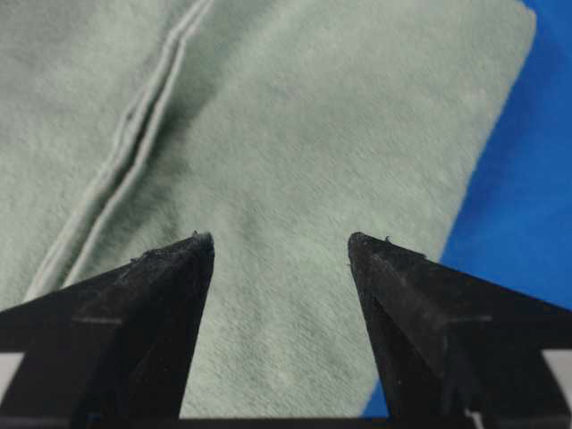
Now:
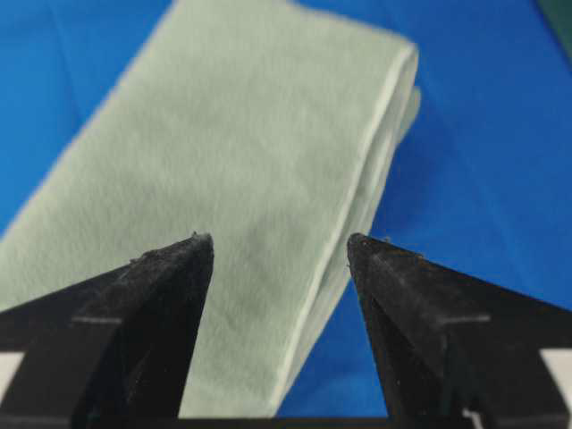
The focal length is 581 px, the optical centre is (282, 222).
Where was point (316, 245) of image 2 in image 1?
hidden
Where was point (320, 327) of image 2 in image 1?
hidden
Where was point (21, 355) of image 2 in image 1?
on the gripper
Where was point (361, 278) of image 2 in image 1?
on the gripper
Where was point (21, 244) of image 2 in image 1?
hidden
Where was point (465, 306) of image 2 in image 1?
on the gripper
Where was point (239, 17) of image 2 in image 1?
out of view
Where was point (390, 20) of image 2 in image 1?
out of view
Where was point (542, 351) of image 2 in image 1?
on the gripper
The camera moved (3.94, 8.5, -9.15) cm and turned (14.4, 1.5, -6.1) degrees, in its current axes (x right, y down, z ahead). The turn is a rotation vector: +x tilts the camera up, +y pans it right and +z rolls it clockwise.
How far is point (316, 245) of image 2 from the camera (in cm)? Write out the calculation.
Same point in image 1: hidden, so can't triangulate
Depth ≈ 36.9 cm
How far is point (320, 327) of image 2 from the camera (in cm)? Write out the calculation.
Same point in image 1: hidden, so can't triangulate
Depth ≈ 37.6 cm
